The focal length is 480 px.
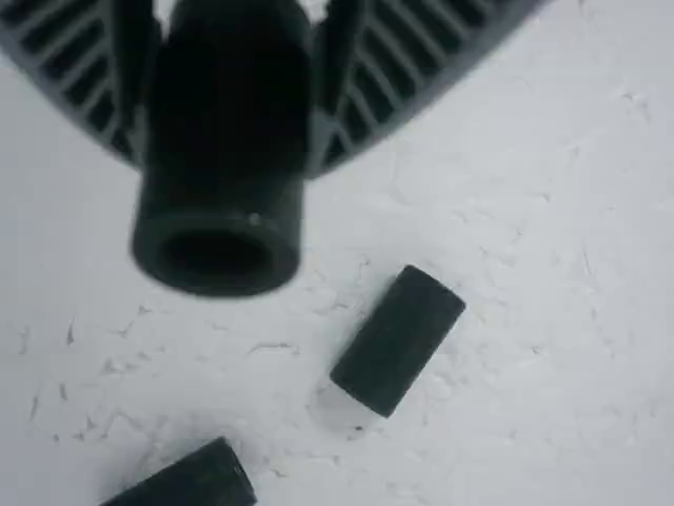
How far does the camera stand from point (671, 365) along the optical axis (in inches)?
7.88

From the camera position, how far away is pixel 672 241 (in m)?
0.204

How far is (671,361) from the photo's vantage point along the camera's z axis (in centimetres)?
20.0

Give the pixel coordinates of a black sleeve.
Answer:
(220, 200)
